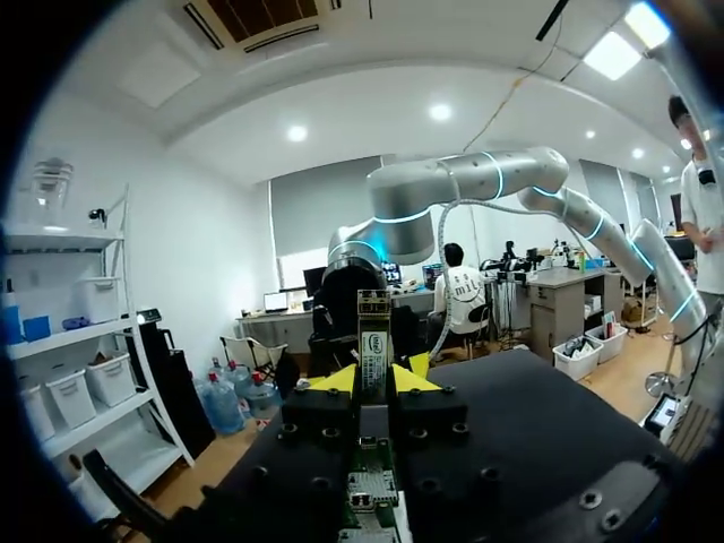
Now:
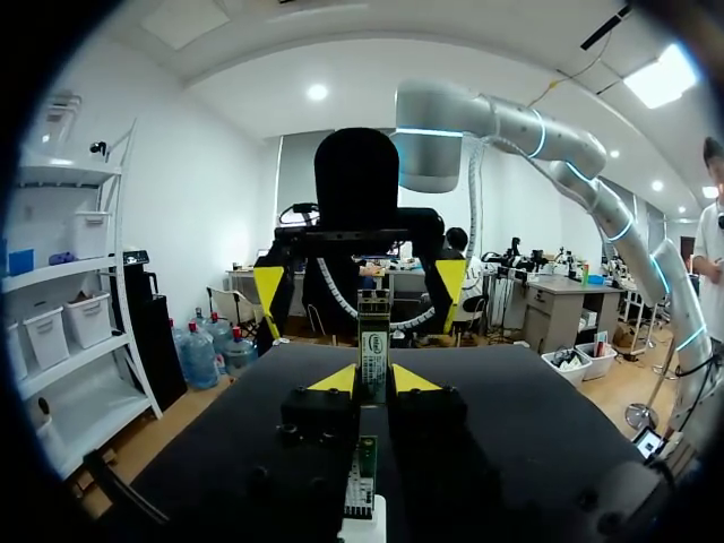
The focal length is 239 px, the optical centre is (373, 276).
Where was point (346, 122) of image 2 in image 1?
[329, 158]
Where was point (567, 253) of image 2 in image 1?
[562, 244]
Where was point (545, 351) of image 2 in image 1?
[556, 344]
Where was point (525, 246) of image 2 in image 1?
[520, 246]
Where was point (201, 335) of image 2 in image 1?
[223, 383]
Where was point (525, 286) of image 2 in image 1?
[526, 286]
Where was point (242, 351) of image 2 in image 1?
[265, 394]
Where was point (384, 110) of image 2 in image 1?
[362, 140]
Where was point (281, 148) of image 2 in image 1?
[270, 192]
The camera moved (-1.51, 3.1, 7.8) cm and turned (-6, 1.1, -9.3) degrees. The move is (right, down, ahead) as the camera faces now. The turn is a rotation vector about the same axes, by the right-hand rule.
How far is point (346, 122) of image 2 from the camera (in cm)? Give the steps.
In image 1: (329, 158)
Lens distortion: too large to triangulate
Depth ≈ 255.0 cm
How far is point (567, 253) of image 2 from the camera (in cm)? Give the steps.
In image 1: (562, 244)
Lens distortion: too large to triangulate
Depth ≈ 218.5 cm
